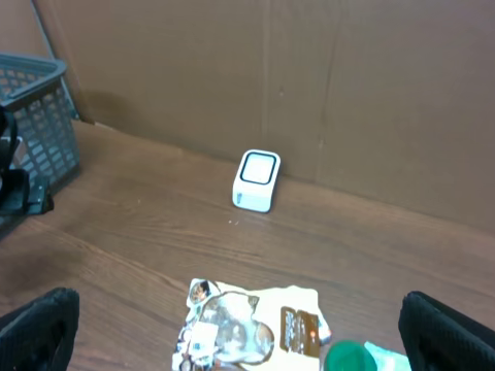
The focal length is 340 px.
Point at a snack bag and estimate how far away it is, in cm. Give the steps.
Position in the image: (257, 330)
Opposite edges: (185, 325), (326, 325)
Span in the image = 326 - 185 = 141 px
Real span: about 23.0 cm
Distance = focal length * real span / span in the image = 340 * 23.0 / 141 = 55.5 cm
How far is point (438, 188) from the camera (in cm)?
69.6
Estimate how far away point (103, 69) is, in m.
0.959
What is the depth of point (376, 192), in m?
0.771
